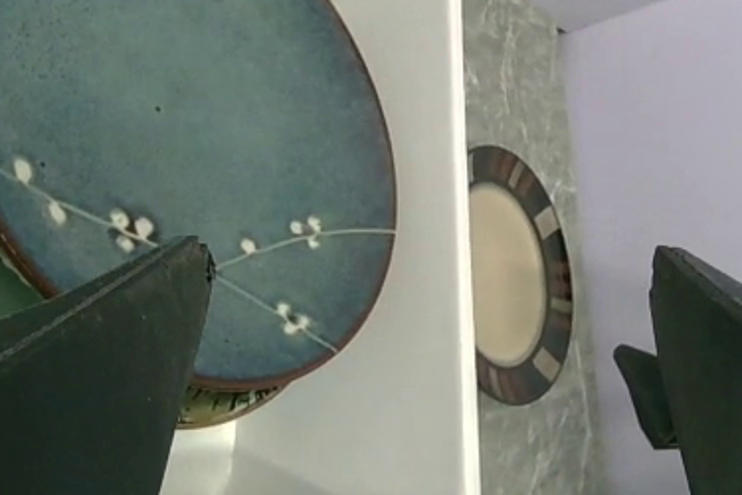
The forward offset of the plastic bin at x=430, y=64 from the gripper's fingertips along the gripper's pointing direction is 23 centimeters.
